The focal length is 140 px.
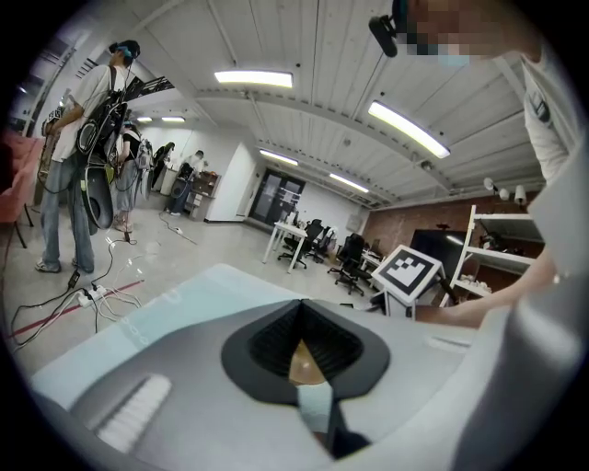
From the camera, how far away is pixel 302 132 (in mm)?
2841

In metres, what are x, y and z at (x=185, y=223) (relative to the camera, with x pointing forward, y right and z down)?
(2.604, -2.522, -0.279)

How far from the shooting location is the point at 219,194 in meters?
3.374

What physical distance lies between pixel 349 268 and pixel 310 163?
3.198 m

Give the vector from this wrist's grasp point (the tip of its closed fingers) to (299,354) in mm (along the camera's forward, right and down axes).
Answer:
(150, -4, 221)

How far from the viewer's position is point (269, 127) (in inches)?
117.98

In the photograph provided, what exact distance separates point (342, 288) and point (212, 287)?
289.7 centimetres

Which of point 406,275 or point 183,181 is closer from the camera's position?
point 406,275

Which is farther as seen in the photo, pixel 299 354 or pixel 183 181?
pixel 183 181

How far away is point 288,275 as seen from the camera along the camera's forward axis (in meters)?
2.425

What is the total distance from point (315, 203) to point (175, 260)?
4143mm

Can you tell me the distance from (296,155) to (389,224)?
12.075 ft

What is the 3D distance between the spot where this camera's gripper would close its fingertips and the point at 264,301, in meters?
0.355

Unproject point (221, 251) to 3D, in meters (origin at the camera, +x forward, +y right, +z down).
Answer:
(2.211, -1.324, 0.280)

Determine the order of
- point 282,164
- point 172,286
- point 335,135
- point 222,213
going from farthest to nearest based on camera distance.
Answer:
point 282,164 > point 222,213 > point 335,135 > point 172,286

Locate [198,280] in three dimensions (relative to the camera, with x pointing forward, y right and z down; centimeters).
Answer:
(34.6, -29.3, 13.2)

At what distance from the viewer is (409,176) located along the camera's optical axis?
8.370 ft

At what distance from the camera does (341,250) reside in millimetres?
3530

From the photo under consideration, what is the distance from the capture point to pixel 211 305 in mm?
289

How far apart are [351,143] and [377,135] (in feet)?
2.466

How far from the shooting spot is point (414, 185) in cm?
276.7

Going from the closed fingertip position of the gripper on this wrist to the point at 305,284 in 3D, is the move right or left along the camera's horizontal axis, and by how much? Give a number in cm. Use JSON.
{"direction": "right", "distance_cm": 11.9}

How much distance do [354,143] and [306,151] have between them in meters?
1.563

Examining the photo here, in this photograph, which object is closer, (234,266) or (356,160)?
(234,266)

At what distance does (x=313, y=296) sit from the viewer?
200.7 cm

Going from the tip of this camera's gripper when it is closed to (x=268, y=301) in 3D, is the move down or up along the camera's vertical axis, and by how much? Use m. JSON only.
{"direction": "down", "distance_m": 0.159}

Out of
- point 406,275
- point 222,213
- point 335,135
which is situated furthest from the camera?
point 222,213
